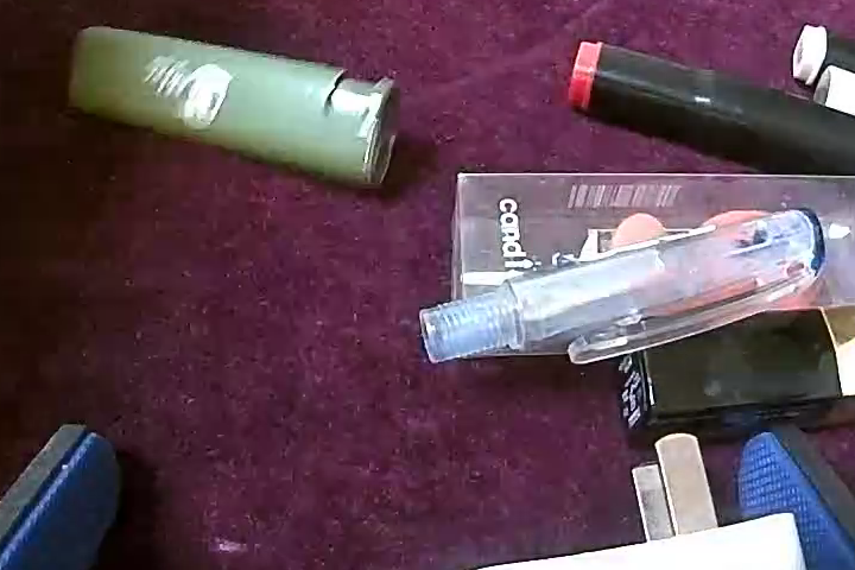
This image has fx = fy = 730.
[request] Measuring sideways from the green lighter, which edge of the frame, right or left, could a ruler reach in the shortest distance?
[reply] left
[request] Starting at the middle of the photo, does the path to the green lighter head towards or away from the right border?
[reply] away from
